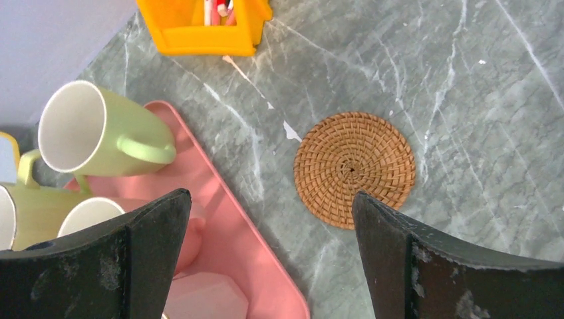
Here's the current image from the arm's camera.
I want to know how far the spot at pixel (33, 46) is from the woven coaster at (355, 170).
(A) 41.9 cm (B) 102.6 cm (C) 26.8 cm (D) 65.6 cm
(A) 41.9 cm
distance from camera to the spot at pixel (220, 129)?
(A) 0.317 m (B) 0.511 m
(A) 0.317 m
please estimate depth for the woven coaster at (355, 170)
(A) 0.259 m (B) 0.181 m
(A) 0.259 m
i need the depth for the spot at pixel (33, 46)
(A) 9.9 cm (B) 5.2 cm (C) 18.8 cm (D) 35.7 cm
(D) 35.7 cm
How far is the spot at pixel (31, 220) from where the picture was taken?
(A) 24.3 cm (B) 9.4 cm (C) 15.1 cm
(A) 24.3 cm
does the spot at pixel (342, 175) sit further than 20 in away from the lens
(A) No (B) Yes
(A) No
